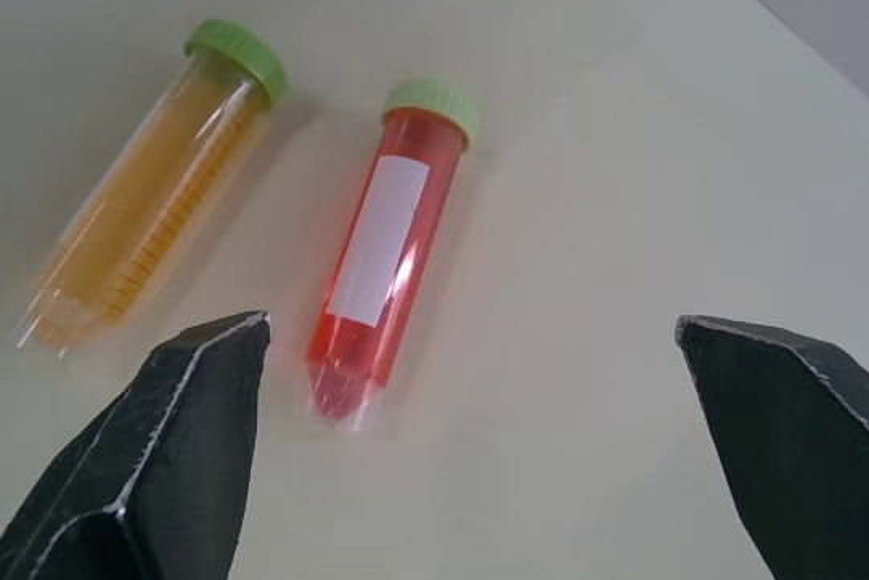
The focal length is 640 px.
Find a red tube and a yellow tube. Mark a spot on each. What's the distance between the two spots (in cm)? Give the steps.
Red tube: pixel (381, 257), depth ≈ 20.7 cm
Yellow tube: pixel (148, 230), depth ≈ 19.8 cm
Offset across the image ≈ 7.3 cm
Depth offset = 20.7 - 19.8 = 0.9 cm
Straight-line distance = sqrt(offset across the image^2 + depth offset^2) = sqrt(7.3^2 + 0.9^2) = 7.4 cm
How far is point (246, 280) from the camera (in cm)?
22.0
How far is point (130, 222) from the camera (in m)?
0.195
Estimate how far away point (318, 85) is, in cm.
24.6
